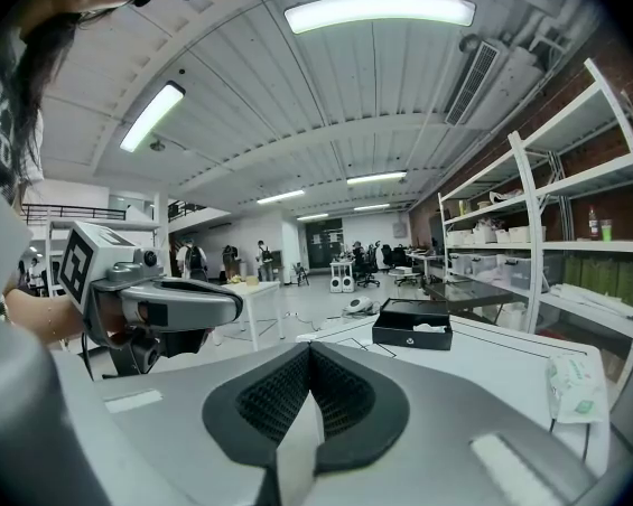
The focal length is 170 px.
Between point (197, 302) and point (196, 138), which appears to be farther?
point (196, 138)

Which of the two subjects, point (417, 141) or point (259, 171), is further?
point (259, 171)

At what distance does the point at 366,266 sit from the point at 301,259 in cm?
218.6

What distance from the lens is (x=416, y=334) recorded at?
42.2 centimetres

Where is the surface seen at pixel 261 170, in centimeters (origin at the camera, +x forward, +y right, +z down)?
(314.8, -110.1, -167.5)

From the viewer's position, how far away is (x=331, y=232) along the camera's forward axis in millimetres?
5692

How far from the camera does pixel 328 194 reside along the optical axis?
496.1cm

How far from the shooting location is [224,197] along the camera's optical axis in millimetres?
4100

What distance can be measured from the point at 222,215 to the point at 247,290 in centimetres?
440.1

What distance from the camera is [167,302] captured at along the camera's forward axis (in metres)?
0.106

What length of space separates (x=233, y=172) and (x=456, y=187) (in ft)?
15.098

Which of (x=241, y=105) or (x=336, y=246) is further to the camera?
(x=336, y=246)

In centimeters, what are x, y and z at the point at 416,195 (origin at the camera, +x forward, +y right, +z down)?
(516.0, 338.2, -196.3)

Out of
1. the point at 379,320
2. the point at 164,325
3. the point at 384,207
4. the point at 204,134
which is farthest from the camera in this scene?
the point at 384,207

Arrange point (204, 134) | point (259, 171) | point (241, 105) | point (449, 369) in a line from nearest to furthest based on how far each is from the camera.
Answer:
1. point (449, 369)
2. point (241, 105)
3. point (204, 134)
4. point (259, 171)

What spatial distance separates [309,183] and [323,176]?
451 millimetres

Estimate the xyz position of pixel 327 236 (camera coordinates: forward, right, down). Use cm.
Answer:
(568.4, 37.8, -54.7)

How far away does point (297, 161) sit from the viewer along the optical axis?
302.5 centimetres

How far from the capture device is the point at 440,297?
1.235 m

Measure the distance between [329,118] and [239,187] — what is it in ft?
8.781

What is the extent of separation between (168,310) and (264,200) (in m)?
4.116

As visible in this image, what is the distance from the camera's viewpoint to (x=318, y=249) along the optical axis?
5.684 metres

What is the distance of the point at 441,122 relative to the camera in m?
1.700
